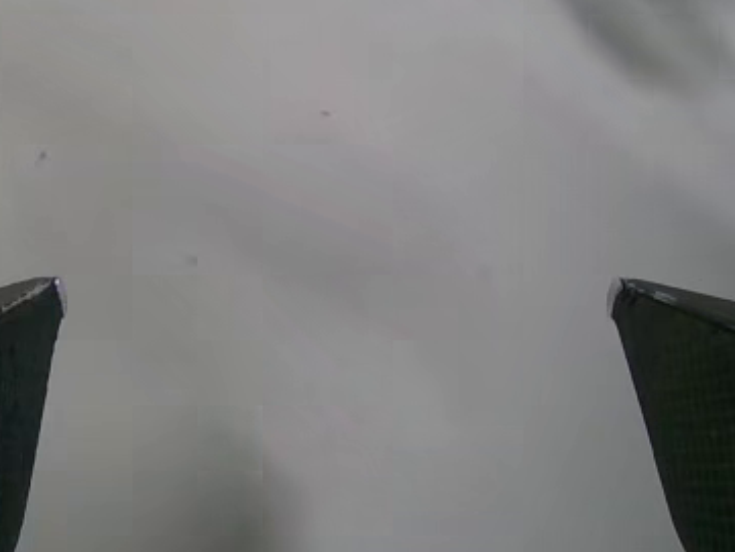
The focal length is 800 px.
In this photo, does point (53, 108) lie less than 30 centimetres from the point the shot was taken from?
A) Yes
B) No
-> A
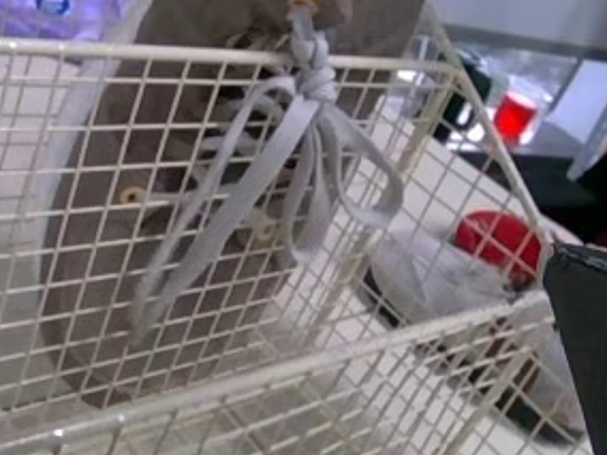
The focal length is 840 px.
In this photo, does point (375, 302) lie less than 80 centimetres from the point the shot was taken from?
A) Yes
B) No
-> A
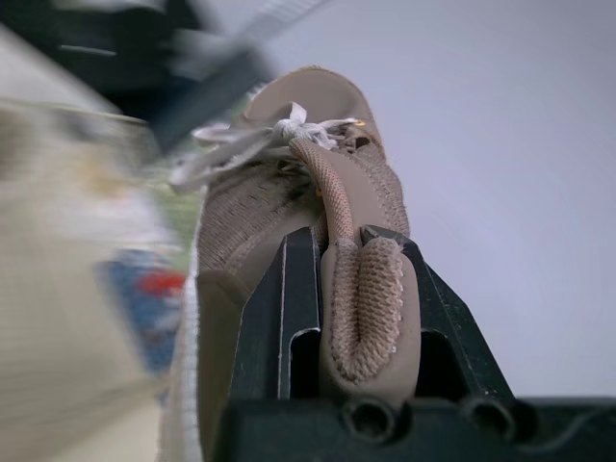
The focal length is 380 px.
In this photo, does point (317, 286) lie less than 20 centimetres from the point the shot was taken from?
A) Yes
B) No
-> A
